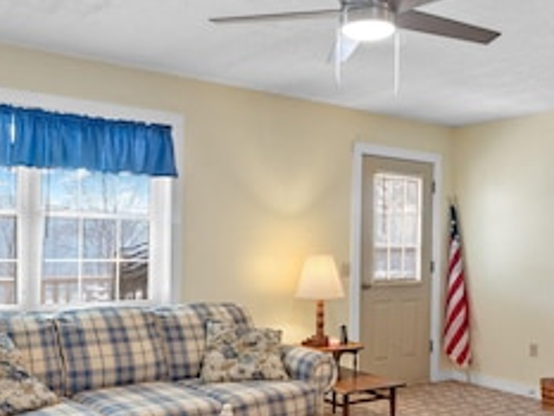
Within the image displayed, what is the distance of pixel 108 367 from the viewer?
3.61 meters

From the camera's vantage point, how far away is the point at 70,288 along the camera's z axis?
13.7ft

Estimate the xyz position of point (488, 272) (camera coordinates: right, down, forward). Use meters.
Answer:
(1.93, 0.60, 5.98)

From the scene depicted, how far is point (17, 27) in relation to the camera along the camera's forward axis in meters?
3.65

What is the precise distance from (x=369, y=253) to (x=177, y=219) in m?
1.91

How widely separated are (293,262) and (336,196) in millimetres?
700

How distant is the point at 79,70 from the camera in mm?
4193

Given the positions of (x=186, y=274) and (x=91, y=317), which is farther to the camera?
(x=186, y=274)

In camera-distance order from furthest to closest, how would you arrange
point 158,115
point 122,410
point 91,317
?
point 158,115 > point 91,317 > point 122,410

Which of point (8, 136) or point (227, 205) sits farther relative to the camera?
point (227, 205)

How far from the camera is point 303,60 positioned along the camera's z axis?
4219mm

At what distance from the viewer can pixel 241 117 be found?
16.2 feet

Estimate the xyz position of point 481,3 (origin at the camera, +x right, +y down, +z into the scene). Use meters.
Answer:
(0.98, -0.97, 3.23)

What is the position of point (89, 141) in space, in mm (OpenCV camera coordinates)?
(-1182, -404, 4144)

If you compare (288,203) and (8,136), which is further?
(288,203)

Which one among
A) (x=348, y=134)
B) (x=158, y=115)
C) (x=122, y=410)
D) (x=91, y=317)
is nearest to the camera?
(x=122, y=410)

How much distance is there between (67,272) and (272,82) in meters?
1.95

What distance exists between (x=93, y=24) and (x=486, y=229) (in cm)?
396

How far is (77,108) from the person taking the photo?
4.18m

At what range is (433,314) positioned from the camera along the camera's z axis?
609cm

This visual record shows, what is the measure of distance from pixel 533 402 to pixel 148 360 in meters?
3.31

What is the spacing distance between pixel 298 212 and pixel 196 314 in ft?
4.74

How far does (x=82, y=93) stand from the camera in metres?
4.19
